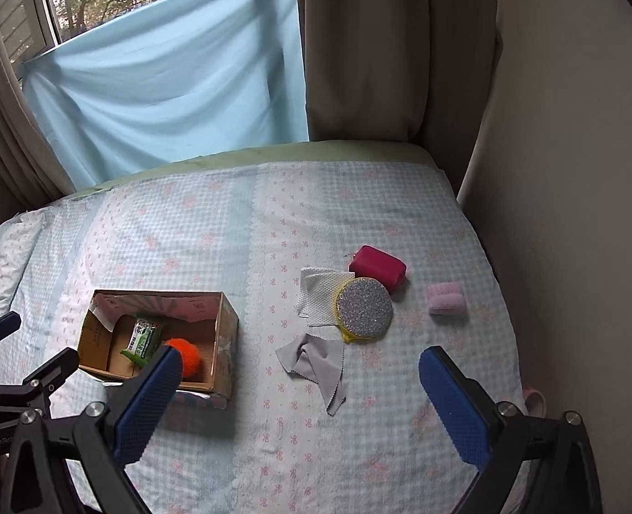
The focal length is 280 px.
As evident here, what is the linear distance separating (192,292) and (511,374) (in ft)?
2.025

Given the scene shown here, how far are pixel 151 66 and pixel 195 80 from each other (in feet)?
0.639

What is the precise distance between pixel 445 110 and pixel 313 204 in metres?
0.533

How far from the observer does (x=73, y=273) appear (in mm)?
606

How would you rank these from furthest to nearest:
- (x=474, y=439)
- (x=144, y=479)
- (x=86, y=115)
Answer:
(x=86, y=115)
(x=144, y=479)
(x=474, y=439)

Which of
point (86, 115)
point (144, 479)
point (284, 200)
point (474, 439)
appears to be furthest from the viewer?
point (86, 115)

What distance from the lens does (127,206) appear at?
748 millimetres

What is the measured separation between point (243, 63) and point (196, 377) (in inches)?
38.51

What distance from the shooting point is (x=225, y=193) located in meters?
0.730

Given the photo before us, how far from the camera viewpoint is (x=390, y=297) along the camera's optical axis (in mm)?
529

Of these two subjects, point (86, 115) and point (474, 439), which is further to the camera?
point (86, 115)

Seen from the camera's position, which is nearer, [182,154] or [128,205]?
[128,205]

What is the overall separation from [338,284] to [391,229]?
206 mm

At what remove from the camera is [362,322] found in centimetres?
48.0

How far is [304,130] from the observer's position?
1.039 m

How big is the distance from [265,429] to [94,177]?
1.451 metres

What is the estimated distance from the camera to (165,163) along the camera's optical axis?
1092 mm

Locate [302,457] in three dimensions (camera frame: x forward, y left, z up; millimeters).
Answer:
(366, 18, -321)

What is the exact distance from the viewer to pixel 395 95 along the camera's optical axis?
0.701 m

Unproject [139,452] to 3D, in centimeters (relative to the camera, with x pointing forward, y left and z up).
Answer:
(5.9, 5.6, -6.2)

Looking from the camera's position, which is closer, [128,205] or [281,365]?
[281,365]

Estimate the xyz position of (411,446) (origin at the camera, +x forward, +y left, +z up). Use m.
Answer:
(0.360, -0.161, -0.304)

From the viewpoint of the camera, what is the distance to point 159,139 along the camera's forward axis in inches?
38.78
